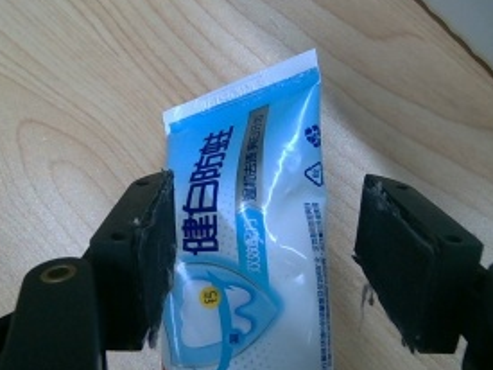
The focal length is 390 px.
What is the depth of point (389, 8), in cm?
14.7
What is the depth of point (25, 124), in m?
0.145
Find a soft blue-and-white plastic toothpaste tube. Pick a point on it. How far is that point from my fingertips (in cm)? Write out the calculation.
Where the fingertips would meet: at (266, 213), depth ~ 11.2 cm
Soft blue-and-white plastic toothpaste tube: at (246, 317), depth ~ 9.8 cm
Forward = object depth - fingertip depth = 9.8 - 11.2 = -1.4 cm
Right of the fingertips ~ -0.6 cm
Down from the fingertips ~ 2.5 cm
Straight-line distance = sqrt(forward**2 + right**2 + down**2) = sqrt((-1.4)**2 + (-0.6)**2 + 2.5**2) = 2.9 cm
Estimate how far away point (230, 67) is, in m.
0.145
